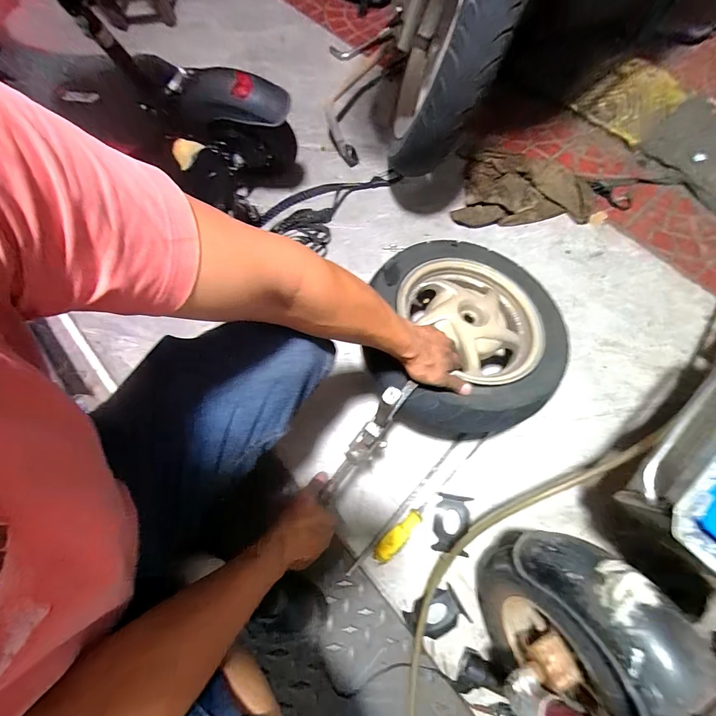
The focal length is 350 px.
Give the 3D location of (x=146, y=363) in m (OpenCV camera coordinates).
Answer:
(-0.280, 0.007, 0.465)

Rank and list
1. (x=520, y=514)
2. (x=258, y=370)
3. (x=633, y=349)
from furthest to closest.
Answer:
(x=633, y=349), (x=520, y=514), (x=258, y=370)

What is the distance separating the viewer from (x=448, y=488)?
2.263 ft

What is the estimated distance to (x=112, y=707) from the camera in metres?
0.26

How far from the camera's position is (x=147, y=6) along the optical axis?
47.16 inches

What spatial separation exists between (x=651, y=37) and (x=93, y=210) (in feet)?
5.48

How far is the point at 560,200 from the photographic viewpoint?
0.84 metres

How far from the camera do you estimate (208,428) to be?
0.41 meters

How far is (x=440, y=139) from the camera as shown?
672 millimetres

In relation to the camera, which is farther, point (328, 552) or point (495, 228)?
point (495, 228)

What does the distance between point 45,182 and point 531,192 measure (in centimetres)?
94.6

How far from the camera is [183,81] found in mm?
738

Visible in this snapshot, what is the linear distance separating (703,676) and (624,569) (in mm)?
98

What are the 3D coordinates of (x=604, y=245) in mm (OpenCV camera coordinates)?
(577, -264, 820)

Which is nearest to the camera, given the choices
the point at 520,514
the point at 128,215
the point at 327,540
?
the point at 128,215

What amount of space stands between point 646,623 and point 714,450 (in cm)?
22.2

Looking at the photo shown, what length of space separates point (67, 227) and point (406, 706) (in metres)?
0.80

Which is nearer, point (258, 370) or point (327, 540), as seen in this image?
point (258, 370)

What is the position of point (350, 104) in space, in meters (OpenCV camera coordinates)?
(-0.021, -0.729, 1.007)

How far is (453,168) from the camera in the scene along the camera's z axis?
35.30 inches

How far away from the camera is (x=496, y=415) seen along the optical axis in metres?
0.56

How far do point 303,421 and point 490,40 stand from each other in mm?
757

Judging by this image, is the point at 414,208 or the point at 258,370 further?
the point at 414,208
